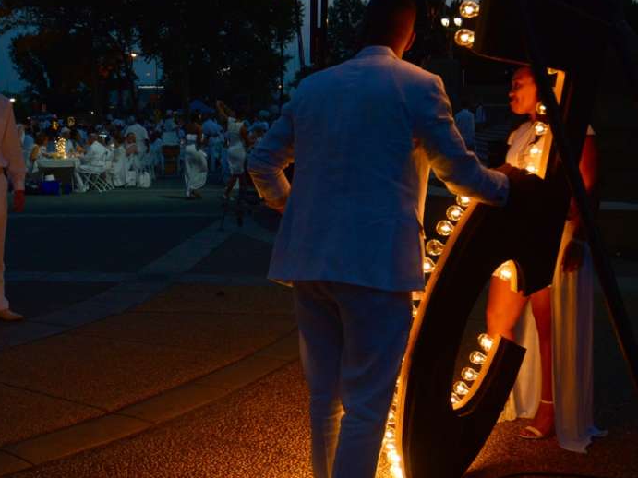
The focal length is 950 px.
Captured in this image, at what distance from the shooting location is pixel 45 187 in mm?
21283

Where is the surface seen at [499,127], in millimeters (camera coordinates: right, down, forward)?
(5200, -3216, 27601)

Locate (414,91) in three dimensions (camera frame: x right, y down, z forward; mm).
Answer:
(301, -467, 3020)

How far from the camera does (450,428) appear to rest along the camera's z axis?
3745 mm

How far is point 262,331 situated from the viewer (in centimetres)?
698

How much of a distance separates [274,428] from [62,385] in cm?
144

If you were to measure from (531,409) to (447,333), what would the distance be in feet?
5.13

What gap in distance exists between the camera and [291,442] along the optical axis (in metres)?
4.62

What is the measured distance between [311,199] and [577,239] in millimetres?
1853

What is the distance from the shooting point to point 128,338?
6.72 m

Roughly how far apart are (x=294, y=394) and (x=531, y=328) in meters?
1.47

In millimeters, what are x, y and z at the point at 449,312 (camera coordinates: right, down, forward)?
(484, 273, 3544)

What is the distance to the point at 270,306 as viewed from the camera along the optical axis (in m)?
7.90

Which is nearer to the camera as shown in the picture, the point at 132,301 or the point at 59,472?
the point at 59,472

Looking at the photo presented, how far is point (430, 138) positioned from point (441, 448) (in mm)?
1322

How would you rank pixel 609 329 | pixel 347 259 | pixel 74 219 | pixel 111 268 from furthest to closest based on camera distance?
pixel 74 219, pixel 111 268, pixel 609 329, pixel 347 259

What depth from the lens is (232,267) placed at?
33.0ft

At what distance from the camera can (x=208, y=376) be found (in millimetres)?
5772

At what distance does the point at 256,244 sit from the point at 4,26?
43.5 metres

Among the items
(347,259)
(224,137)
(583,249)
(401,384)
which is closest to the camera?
(347,259)

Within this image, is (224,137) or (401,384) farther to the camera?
(224,137)

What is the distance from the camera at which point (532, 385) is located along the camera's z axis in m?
4.86
